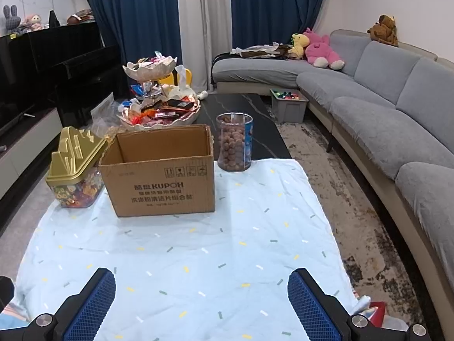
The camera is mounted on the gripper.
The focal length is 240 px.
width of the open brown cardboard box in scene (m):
0.231
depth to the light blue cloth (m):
0.458
